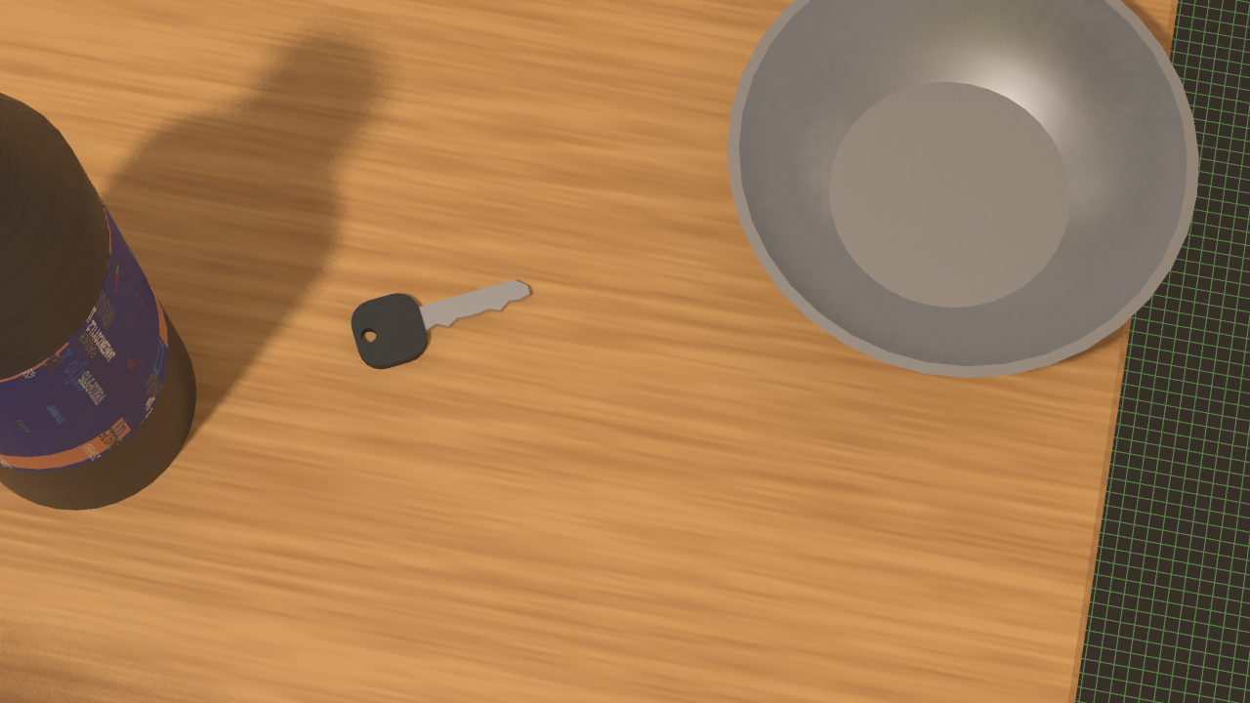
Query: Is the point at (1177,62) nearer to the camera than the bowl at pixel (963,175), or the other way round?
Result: bowl at pixel (963,175)
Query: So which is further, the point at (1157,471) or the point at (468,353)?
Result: point at (1157,471)
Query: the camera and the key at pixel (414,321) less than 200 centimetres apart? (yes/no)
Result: Yes
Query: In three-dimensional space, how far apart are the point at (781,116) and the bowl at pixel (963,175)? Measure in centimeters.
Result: 5.2
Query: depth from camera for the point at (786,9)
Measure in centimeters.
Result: 67.0
